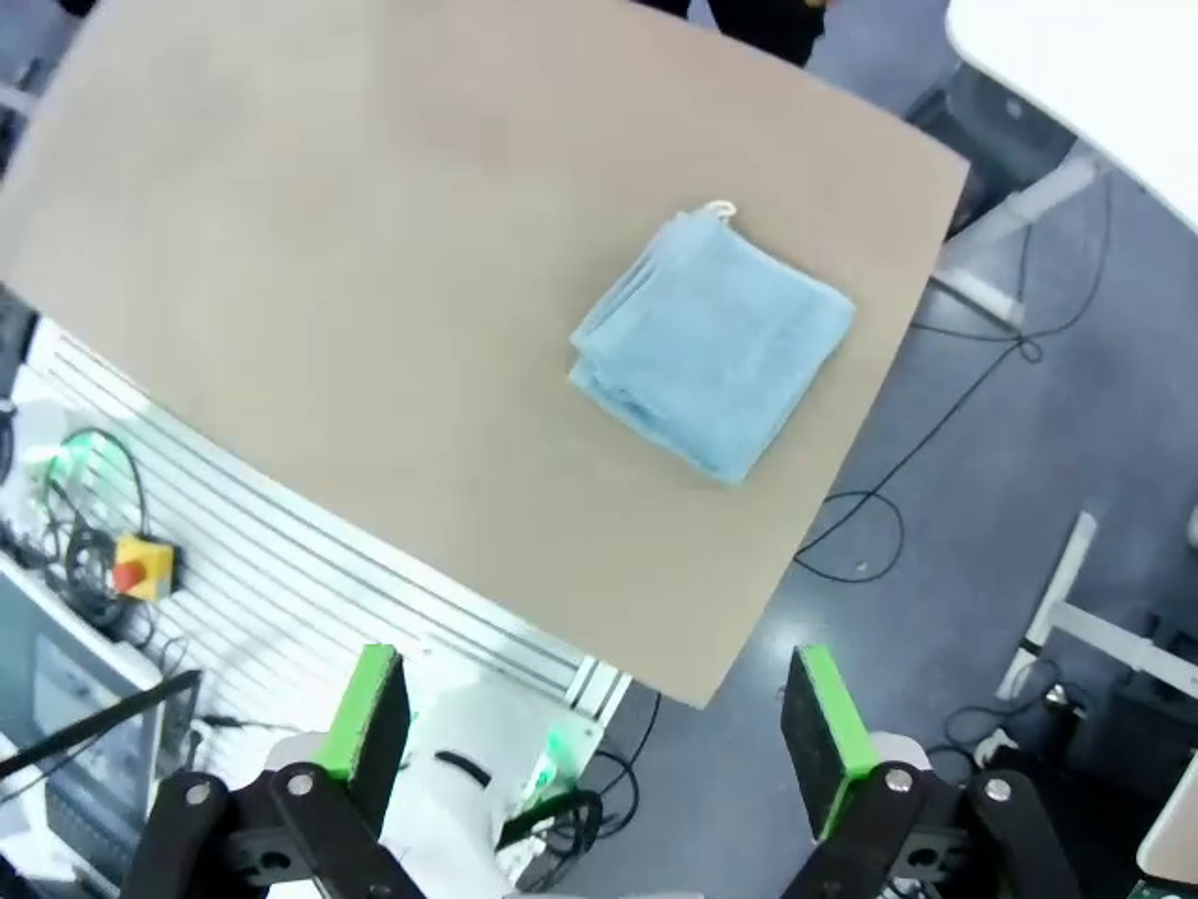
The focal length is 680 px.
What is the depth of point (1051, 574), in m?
1.418
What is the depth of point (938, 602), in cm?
145.5
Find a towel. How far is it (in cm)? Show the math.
Location: (708, 341)
Edges: (639, 432), (770, 256)
Size in pixels = √((770 - 639)² + (432 - 256)²) = 219 px
True size ≈ 19.0 cm
Depth = focal length · true size / size in pixels = 680 · 19.0 / 219 = 59.0 cm
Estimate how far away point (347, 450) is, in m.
0.622
